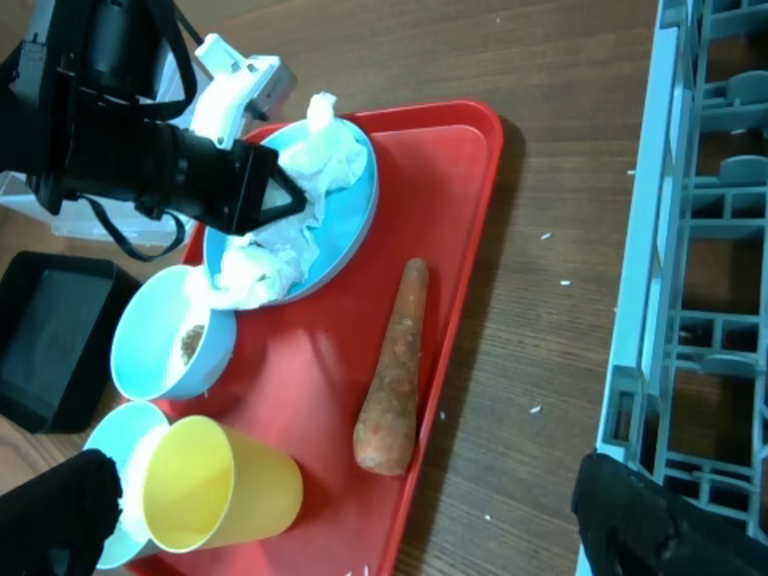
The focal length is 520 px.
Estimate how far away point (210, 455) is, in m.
0.334
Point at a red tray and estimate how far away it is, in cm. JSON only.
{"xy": [290, 389], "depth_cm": 39.2}
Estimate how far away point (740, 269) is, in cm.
26.6
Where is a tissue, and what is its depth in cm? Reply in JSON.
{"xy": [269, 256], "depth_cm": 38.9}
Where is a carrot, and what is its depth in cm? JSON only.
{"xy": [386, 424], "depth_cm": 30.3}
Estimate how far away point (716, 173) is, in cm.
28.8
